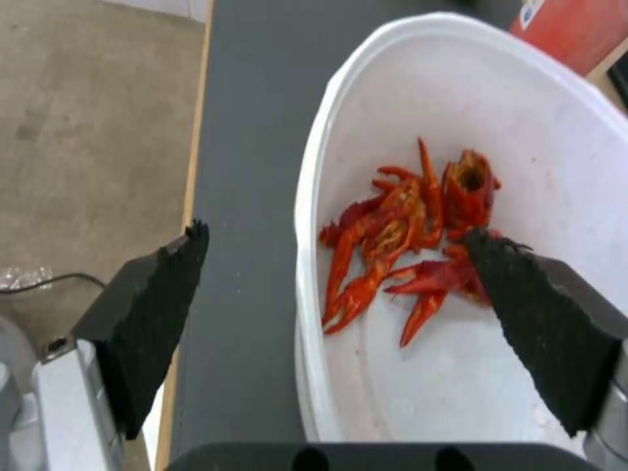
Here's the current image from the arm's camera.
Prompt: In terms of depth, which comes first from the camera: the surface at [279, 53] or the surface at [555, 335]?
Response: surface at [555, 335]

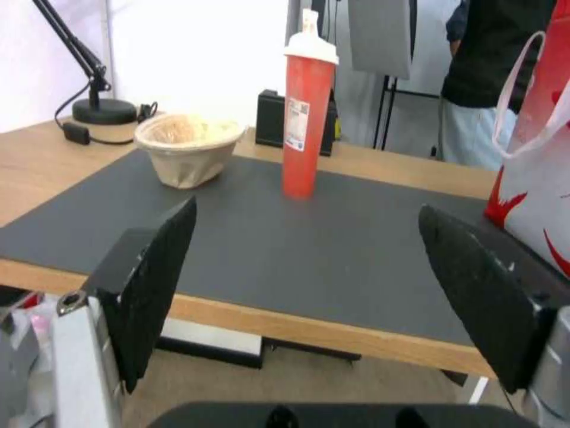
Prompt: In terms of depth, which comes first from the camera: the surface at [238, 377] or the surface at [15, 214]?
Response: surface at [15, 214]

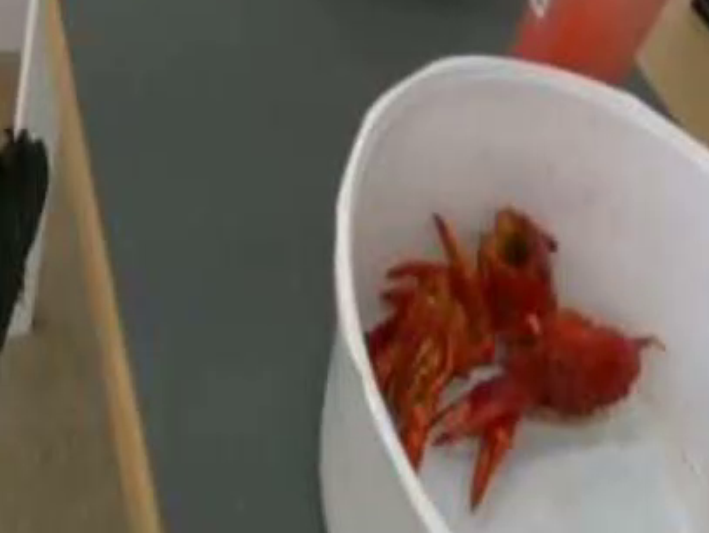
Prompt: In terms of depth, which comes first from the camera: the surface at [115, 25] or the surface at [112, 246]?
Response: surface at [112, 246]

